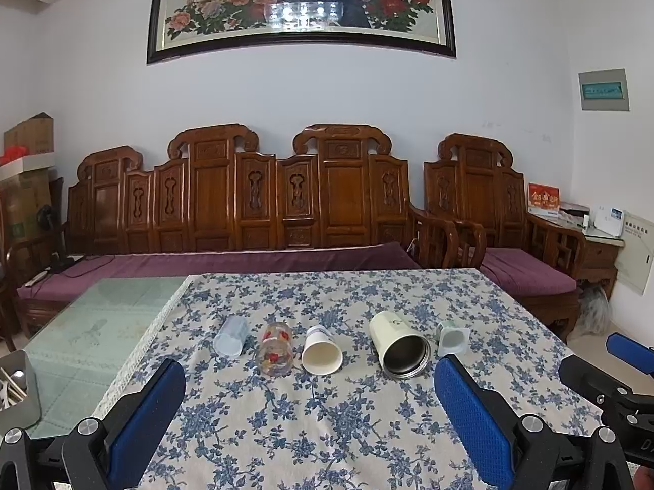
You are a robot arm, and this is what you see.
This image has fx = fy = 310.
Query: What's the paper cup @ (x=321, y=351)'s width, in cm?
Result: Somewhere near 7.4 centimetres.
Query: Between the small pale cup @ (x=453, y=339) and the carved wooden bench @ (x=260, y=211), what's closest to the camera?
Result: The small pale cup, I think.
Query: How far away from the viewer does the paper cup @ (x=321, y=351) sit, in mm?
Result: 535 millimetres, roughly.
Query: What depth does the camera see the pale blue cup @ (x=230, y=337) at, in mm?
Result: Looks like 571 millimetres.
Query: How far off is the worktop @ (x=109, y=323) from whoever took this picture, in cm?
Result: Approximately 68.9 centimetres.
